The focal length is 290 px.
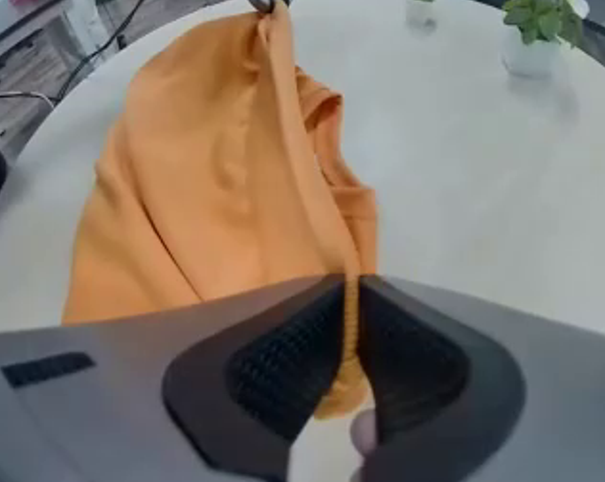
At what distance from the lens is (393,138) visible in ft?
0.92

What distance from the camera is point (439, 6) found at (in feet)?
1.29

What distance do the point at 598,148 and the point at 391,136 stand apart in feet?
0.91

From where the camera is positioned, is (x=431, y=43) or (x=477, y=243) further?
(x=431, y=43)

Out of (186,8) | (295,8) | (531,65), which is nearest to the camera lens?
(531,65)

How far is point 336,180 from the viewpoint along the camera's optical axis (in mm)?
258

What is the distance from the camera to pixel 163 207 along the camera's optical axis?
247 millimetres

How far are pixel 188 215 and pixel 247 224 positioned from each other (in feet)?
0.18

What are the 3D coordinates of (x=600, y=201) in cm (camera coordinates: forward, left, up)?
(21.5, -31.2, 1.4)

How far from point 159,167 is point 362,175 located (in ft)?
0.63

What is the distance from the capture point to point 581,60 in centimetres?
29.4

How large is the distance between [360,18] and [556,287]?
49.5 cm

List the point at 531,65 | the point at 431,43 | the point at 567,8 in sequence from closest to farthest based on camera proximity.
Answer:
the point at 567,8 < the point at 531,65 < the point at 431,43

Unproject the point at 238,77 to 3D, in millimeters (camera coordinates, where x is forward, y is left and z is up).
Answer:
(276, 75, 169)

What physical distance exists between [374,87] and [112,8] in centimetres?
349.4

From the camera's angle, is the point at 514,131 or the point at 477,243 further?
the point at 514,131

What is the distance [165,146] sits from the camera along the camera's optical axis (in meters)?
0.27

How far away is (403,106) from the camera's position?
297mm

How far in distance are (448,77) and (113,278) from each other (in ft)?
1.44

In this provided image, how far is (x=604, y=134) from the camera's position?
0.24 meters

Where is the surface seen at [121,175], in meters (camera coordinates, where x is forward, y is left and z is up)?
(0.265, 0.178, 0.053)

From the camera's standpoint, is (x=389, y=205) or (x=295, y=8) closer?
(x=389, y=205)

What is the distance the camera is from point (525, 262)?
21.3 centimetres
